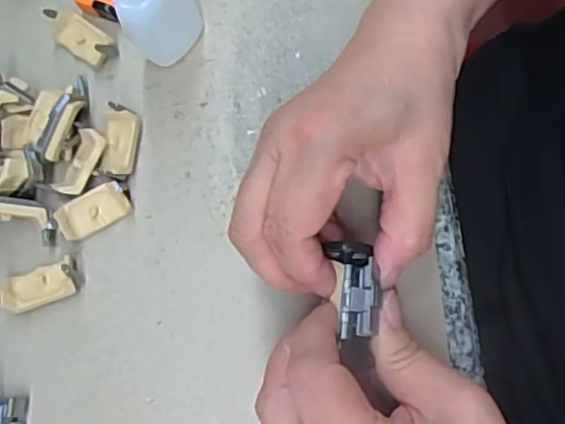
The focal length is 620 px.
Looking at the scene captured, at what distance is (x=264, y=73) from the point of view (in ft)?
1.017

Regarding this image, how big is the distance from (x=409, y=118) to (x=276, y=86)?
10.0 cm

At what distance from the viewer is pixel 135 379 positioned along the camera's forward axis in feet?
0.952

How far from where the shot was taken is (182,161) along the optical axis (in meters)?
0.306

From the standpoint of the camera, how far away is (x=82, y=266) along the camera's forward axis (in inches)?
11.94

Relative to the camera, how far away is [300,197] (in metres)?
0.217

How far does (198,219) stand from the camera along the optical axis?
29.9 cm

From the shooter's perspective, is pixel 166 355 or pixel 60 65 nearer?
pixel 166 355

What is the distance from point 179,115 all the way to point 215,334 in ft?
0.350

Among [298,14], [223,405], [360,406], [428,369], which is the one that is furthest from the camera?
[298,14]

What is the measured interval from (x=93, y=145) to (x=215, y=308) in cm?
9.5

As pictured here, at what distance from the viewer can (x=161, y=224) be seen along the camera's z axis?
0.991 ft

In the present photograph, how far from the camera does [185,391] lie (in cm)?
28.6

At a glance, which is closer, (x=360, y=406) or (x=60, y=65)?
(x=360, y=406)

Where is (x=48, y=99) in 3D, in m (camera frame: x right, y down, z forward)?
(-0.106, -0.052, 0.295)

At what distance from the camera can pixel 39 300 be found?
29.5cm

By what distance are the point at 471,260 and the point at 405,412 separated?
7.50 inches

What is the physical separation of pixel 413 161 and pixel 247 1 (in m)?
0.142

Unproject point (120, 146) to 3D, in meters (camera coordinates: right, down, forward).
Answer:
(-0.076, -0.031, 0.303)

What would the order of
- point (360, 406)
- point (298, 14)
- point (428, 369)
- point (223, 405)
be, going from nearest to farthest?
point (360, 406), point (428, 369), point (223, 405), point (298, 14)

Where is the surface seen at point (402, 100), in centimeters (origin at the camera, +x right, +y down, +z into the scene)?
(4.5, -4.2, 22.5)

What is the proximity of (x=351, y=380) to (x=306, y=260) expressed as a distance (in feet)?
0.151

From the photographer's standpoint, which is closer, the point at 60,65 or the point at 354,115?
the point at 354,115
